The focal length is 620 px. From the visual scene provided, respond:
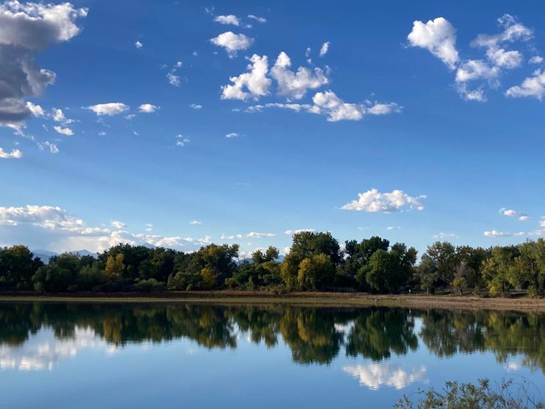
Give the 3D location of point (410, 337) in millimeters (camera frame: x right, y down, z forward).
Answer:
(9921, 9481, 43902)

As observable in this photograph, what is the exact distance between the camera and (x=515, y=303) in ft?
242

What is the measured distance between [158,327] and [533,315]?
38.0 metres

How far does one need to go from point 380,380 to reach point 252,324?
1308 inches

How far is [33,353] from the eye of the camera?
114 ft

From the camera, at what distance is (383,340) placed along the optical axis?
41.4 meters

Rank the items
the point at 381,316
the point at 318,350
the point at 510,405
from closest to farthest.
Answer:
the point at 510,405, the point at 318,350, the point at 381,316

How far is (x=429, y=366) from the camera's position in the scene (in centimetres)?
2806

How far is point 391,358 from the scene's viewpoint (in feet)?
104

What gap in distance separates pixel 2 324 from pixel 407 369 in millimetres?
37673

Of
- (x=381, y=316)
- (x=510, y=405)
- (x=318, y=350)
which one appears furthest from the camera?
(x=381, y=316)

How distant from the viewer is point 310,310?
76015 millimetres

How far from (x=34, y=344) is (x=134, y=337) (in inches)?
286

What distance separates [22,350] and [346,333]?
2344 centimetres

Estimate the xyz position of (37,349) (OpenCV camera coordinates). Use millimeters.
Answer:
(-13386, 8300, 36413)

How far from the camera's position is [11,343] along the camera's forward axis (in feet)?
127

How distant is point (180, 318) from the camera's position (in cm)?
6335

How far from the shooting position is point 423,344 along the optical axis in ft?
126

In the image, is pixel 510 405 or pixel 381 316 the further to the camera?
pixel 381 316

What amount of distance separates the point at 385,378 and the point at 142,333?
26.4 metres

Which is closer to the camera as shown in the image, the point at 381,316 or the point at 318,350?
the point at 318,350

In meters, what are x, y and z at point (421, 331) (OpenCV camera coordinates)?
(11.77, 9.96, 48.17)
